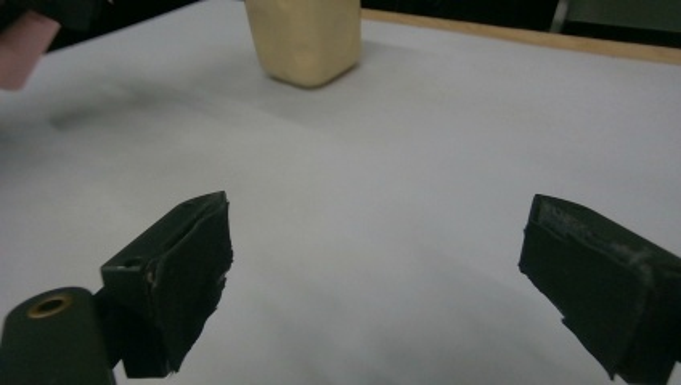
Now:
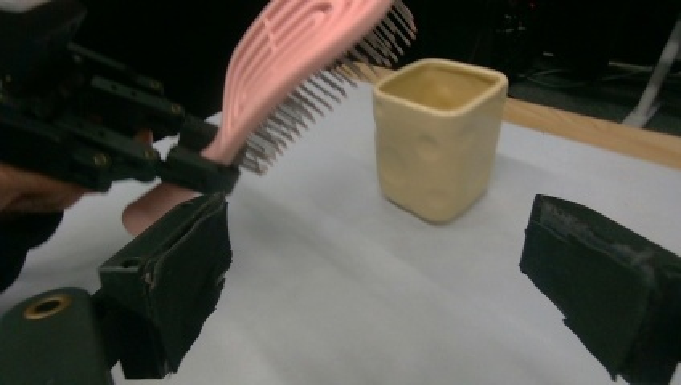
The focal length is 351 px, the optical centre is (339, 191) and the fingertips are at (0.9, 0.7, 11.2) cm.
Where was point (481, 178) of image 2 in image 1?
[347, 48]
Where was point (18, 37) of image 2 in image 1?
out of view
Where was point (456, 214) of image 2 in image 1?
[329, 79]
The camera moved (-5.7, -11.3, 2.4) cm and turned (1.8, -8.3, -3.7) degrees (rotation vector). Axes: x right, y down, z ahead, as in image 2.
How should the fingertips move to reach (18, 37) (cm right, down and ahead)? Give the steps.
In image 1: out of view, so can't triangulate
Estimated depth ~ 15.0 cm
Right of the camera = (x - centre x) * depth / focal length = (18 - 339) * 15.0 / 351 = -13.7 cm
Down from the camera = (y - centre y) * depth / focal length = (37 - 191) * 15.0 / 351 = -6.6 cm
From the fingertips = (right, down, depth) - fingertips = (-13.7, -6.6, 15.0) - (0.9, 0.7, 11.2) = (-14.6, -7.3, 3.8) cm
Is that point where the fingertips would close? no
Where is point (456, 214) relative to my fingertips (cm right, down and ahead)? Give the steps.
In image 1: (329, 79)
Lens distortion: small
Without the rotation = (329, 79) rotated by (-1.8, 8.3, 3.7) degrees = (387, 91)
Shift in y = 91 - 214 = -123 px
Pixels from centre = 91 - 191 = -100 px
Depth = (focal length * move down - pixels from centre * move ahead) / shift = (351 * (-11.3) - (-100) * 2.4) / (-123) = (-3966.3 - (-240)) / (-123) = -3726.3 / (-123) = 30.3 cm
Right of the camera = (x - centre x) * depth / focal length = (456 - 339) * 30.3 / 351 = 10.1 cm
Down from the camera = (y - centre y) * depth / focal length = (214 - 191) * 30.3 / 351 = 2.0 cm
From the fingertips = (right, down, depth) - fingertips = (10.1, 2.0, 30.3) - (0.9, 0.7, 11.2) = (9.2, 1.3, 19.1) cm
Is that point where the fingertips would close? no
